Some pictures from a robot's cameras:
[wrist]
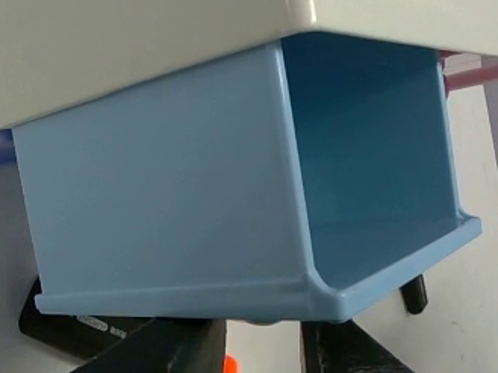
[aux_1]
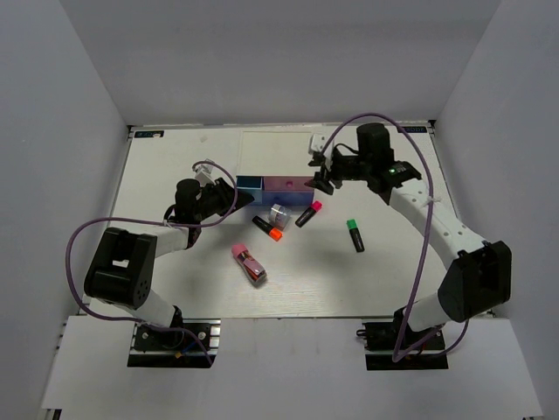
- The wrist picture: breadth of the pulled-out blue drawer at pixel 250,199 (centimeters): 4.3
